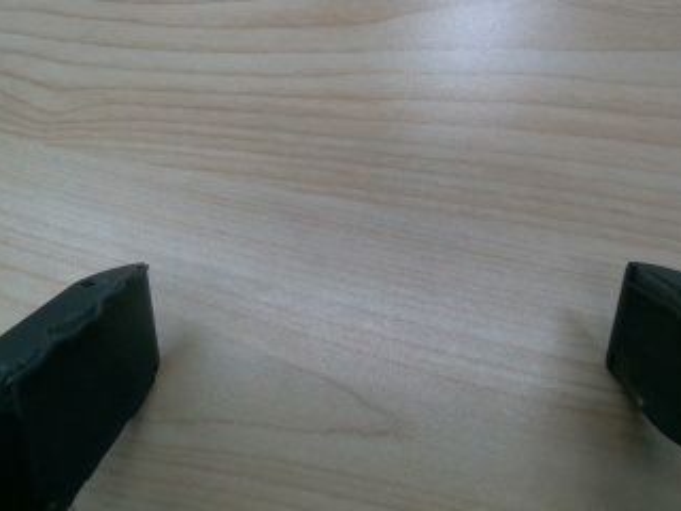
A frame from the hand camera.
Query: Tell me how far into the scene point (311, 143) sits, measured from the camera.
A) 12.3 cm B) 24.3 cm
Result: A)
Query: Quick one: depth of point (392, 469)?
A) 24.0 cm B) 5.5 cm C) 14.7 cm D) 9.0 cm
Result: D)
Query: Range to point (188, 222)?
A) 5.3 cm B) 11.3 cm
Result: B)
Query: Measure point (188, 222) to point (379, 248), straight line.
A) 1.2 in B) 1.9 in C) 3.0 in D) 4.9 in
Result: B)
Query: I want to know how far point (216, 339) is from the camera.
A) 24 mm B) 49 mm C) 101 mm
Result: C)
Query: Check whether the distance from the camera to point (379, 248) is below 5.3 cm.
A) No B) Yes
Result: A)
